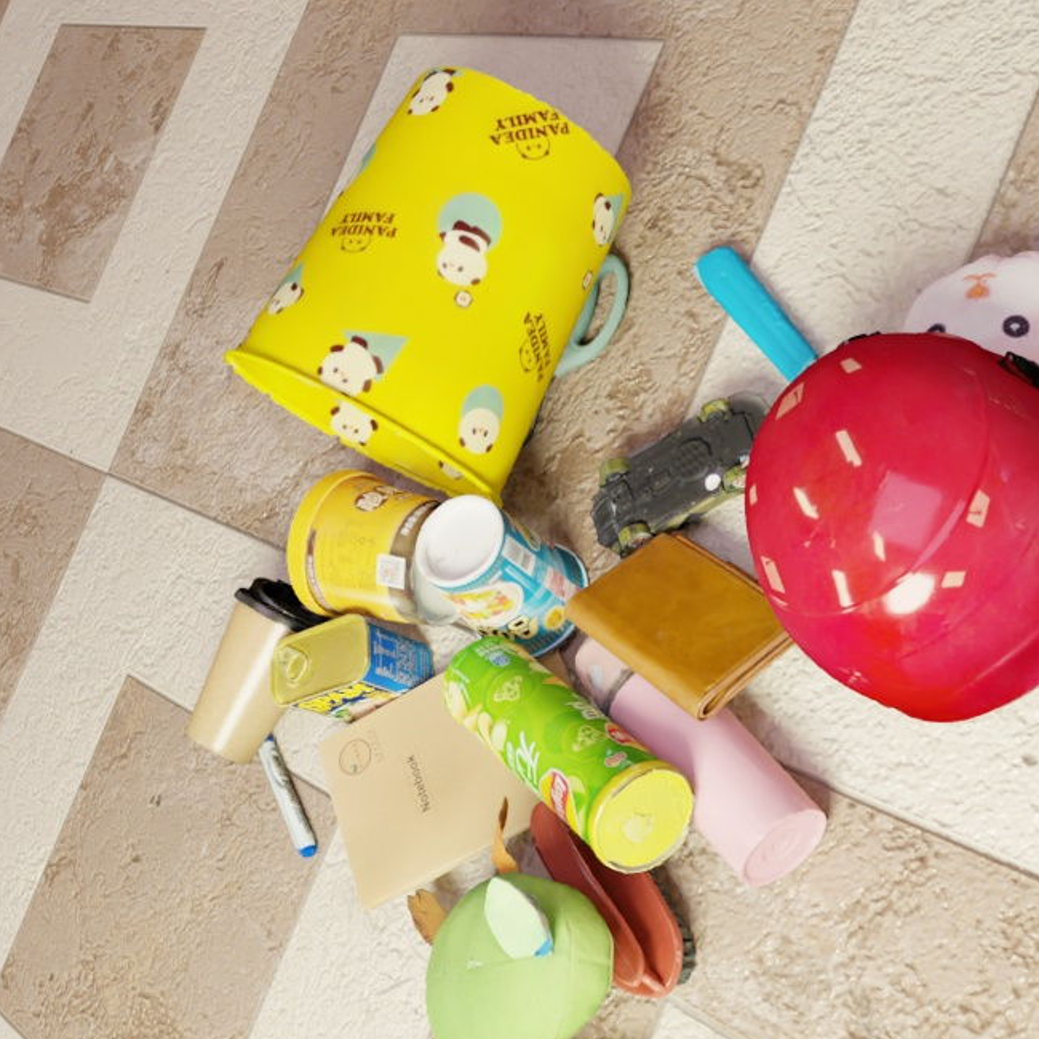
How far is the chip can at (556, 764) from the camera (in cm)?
96.0
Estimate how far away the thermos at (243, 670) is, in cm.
120.1
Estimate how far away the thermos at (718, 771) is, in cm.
95.0
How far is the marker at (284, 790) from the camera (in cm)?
120.5
